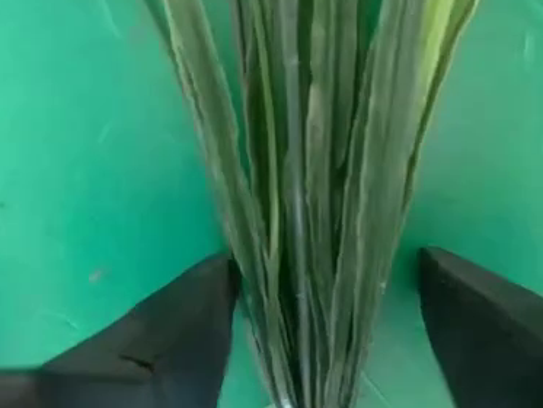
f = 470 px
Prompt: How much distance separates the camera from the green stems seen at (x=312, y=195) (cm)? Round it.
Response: 9 centimeters or so.

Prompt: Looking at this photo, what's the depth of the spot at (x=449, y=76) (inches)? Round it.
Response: Depth: 4 inches.

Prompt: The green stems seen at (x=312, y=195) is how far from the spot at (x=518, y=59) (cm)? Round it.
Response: 5 centimeters

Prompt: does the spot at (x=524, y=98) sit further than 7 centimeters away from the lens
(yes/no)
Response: yes

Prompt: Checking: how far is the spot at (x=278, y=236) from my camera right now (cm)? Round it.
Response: It's 10 centimeters away.

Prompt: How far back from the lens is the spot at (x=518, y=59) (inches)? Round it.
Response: 4 inches or so.

